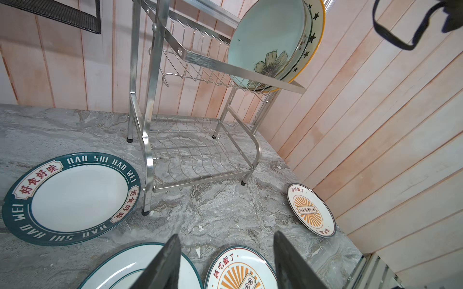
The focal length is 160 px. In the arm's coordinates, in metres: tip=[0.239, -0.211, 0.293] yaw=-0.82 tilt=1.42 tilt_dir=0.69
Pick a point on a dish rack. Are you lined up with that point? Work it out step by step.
Dish rack: pixel (225, 65)
Going straight down, the gripper lands: below the picture
Gap right in the picture ≈ -0.022 m
Gap up in the picture ≈ 0.187 m
Picture right, in the arm's axes = (cos(yaw), sin(yaw)) = (cos(-0.82), sin(-0.82)) = (0.682, -0.731)
Picture up, in the arm's axes = (-sin(yaw), cos(yaw)) = (0.731, 0.682)
Move = gap right * picture right + gap up * picture up = -0.022 * (0.682, -0.731) + 0.187 * (0.731, 0.682) = (0.122, 0.144) m
Goal = tip + move = (0.239, -0.211) + (0.122, 0.144) = (0.361, -0.067) m
Length of the move = sqrt(0.122^2 + 0.144^2) = 0.189 m
Lined up (within 0.02 m)? 0.189 >= 0.02, so no
